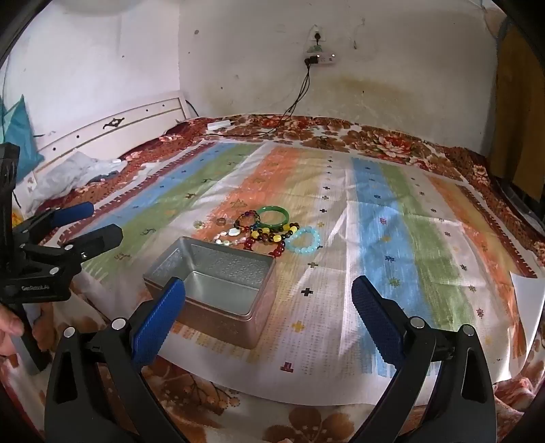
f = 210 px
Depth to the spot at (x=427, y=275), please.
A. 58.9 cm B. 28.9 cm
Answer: B
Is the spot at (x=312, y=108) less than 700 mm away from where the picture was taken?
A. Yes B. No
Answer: B
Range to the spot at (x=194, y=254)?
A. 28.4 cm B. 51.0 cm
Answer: A
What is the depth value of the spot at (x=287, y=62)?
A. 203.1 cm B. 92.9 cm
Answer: B
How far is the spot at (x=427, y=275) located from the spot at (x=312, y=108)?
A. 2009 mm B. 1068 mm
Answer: B
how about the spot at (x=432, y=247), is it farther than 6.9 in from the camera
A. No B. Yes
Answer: B
